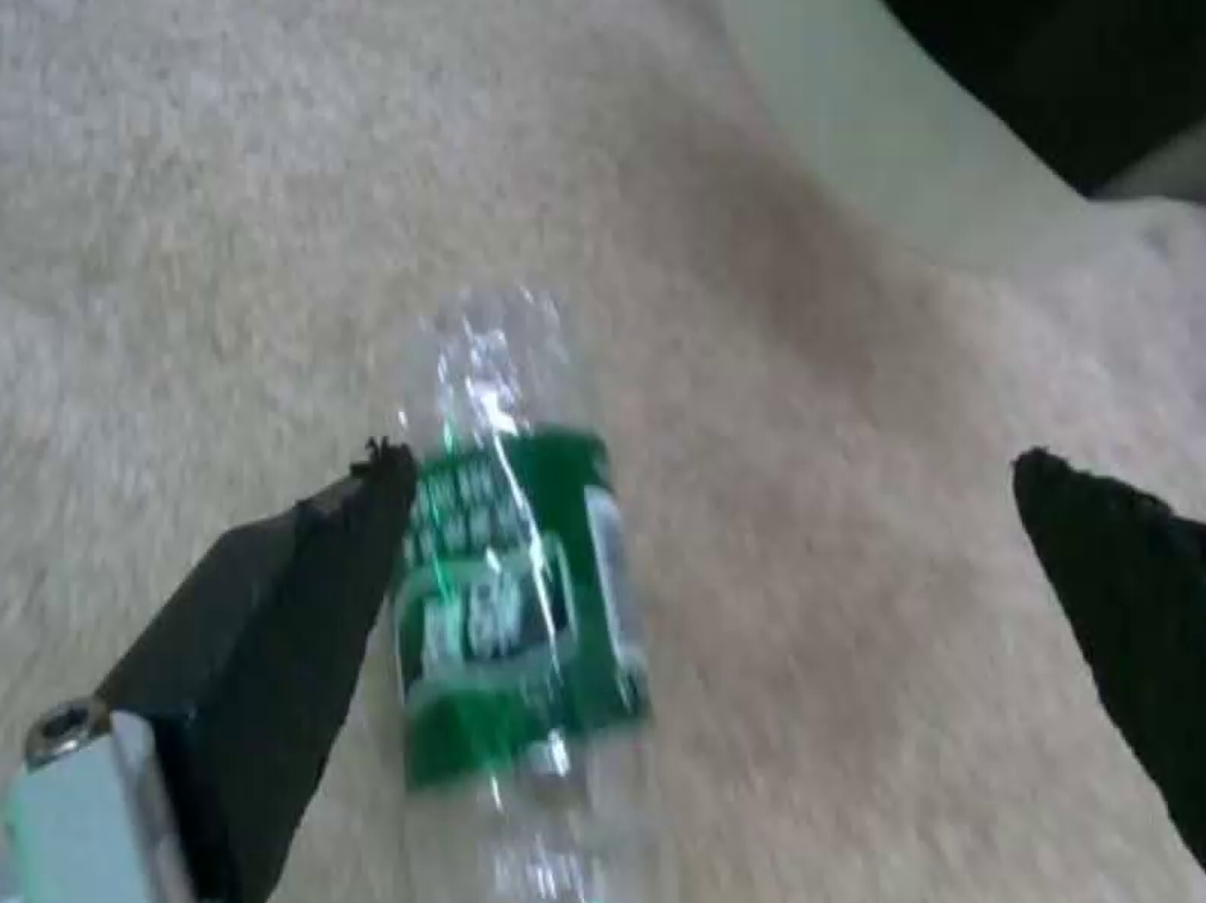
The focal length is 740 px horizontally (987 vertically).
**Quick check: how far is the bottle near (533,839) from the green label near (517,642)? (in inches) Format: JSON**
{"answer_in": 1.3}

**Find the true width of the green label. (in inches) Format: JSON**
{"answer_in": 2.1}

